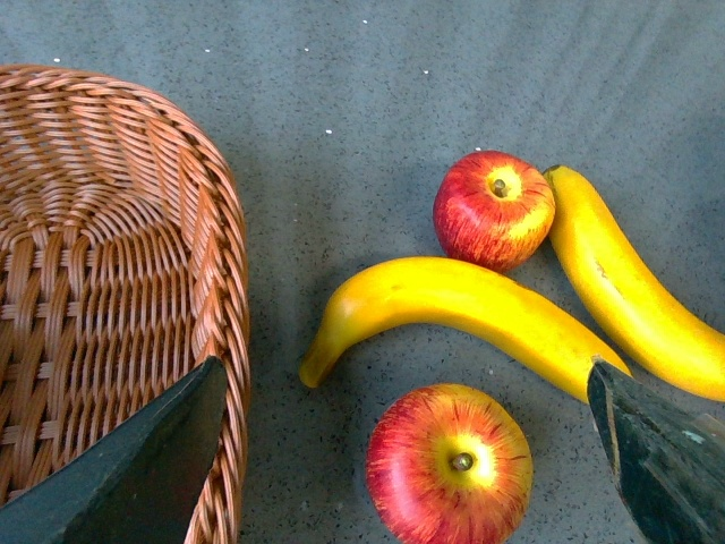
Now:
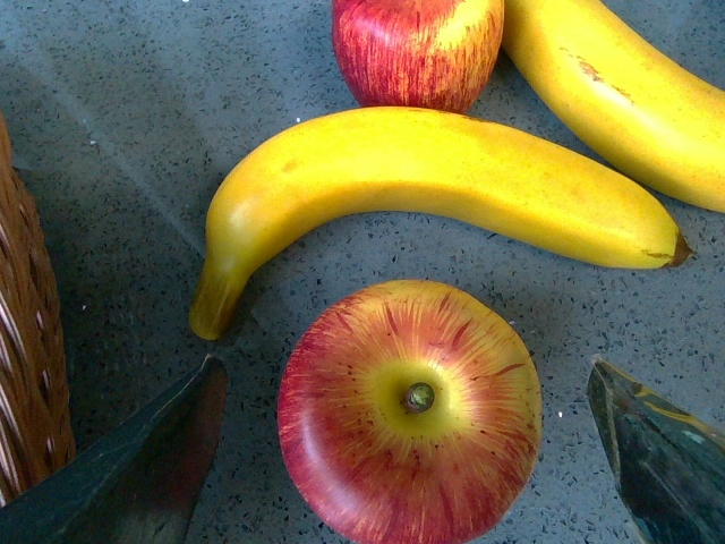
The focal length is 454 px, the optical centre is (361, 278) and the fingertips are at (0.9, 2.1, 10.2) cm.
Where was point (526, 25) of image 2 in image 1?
[564, 224]
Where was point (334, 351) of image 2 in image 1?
[420, 422]
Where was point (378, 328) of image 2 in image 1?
[448, 414]
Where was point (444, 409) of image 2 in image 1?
[477, 472]
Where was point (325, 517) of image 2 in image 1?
[395, 520]
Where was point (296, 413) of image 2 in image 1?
[391, 453]
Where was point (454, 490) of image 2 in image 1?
[477, 521]
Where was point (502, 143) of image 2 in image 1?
[535, 306]
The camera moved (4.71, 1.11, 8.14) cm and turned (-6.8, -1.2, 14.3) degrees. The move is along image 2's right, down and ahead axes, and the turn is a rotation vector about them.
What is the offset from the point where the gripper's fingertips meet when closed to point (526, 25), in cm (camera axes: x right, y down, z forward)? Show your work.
In image 1: (564, 224)
Lens distortion: small
With the camera's turn undone = (564, 224) rotated by (6.8, 1.2, -14.3) degrees = (554, 116)
Shift in y = 116 - 25 = 91 px
Pixels from centre = 116 - 278 = -162 px
Depth = (focal length * move down - pixels from centre * move ahead) / shift = (454 * 1.11 - (-162) * 8.14) / 91 = (503.94 - (-1318.68)) / 91 = 1822.62 / 91 = 20.0 cm
Right of the camera ≈ 7.4 cm
Down from the camera ≈ -11.3 cm
Offset = (right, down, depth) - fingertips = (7.4, -11.3, 20.0) - (0.9, 2.1, 10.2) = (6.5, -13.4, 9.8) cm
Between the fingers? no
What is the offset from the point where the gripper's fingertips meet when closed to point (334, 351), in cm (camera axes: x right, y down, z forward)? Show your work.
In image 1: (420, 422)
Lens distortion: small
With the camera's turn undone = (420, 422) rotated by (6.8, 1.2, -14.3) degrees = (454, 346)
Shift in x = 454 - 334 = 120 px
Pixels from centre = 454 - 361 = 93 px
Depth = (focal length * move right - pixels from centre * move ahead) / shift = (454 * 4.71 - 93 * 8.14) / 120 = (2138.34 - 757.02) / 120 = 1381.32 / 120 = 11.5 cm
Right of the camera = (x - centre x) * depth / focal length = (334 - 361) * 11.5 / 454 = -0.7 cm
Down from the camera = (y - centre y) * depth / focal length = (351 - 278) * 11.5 / 454 = 1.8 cm
Offset = (right, down, depth) - fingertips = (-0.7, 1.8, 11.5) - (0.9, 2.1, 10.2) = (-1.6, -0.3, 1.3) cm
Between the fingers? maybe
